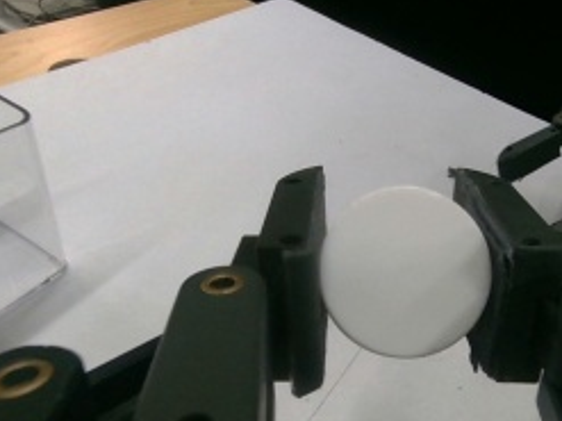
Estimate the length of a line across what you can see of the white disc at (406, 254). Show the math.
Real size ~ 3.2 cm
Endpoints: (406, 187), (406, 356)
Size in the image = 356 - 187 = 169 px
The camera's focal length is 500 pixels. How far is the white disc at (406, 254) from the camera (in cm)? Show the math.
Depth = focal length * real size / size in the image = 500 * 3.2 / 169 = 9.5 cm
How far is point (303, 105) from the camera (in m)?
0.40
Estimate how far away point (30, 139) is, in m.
0.20
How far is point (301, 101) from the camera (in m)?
0.40
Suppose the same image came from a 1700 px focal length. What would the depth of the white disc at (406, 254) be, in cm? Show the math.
Depth = focal length * real size / size in the image = 1700 * 3.2 / 169 = 32.2 cm
